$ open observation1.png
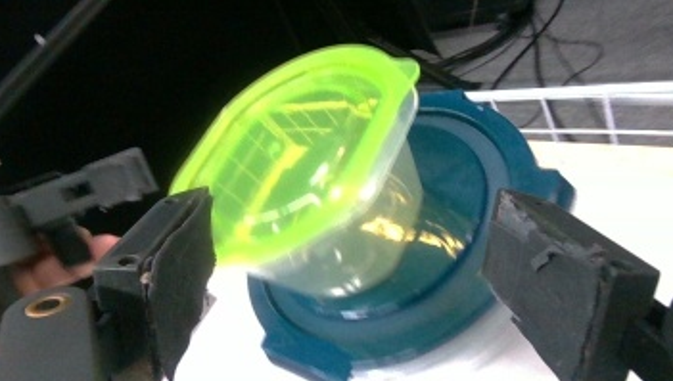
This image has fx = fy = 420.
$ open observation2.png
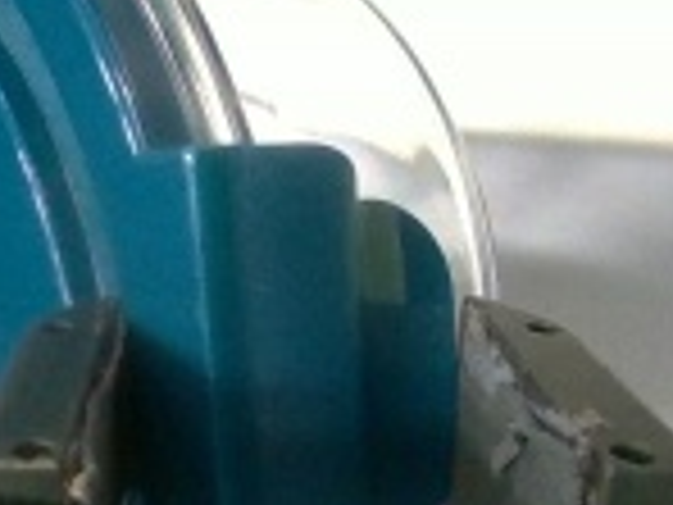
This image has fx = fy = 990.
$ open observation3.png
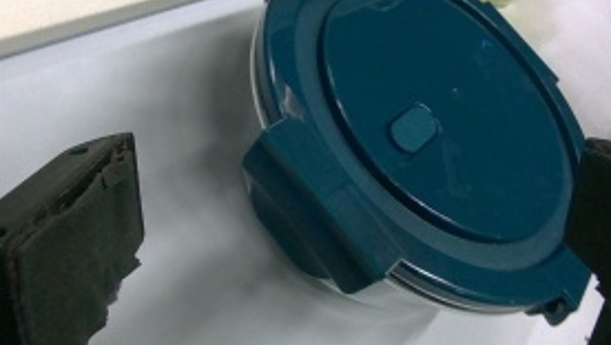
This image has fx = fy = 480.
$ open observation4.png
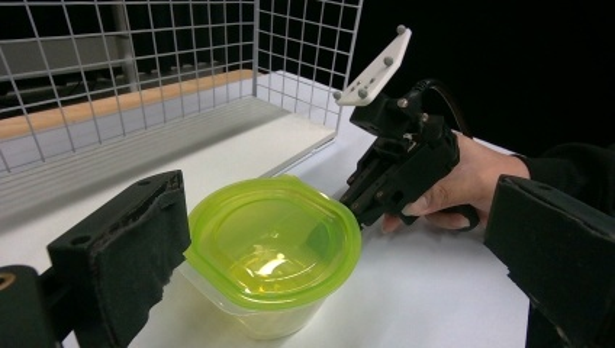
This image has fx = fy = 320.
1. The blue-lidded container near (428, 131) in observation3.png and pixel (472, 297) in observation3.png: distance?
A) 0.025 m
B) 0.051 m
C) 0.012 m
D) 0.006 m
B
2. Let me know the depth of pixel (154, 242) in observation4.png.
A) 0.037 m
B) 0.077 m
B
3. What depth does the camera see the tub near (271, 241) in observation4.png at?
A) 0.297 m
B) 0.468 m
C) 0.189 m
C
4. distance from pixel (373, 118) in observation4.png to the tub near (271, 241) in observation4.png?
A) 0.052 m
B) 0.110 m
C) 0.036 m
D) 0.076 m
B
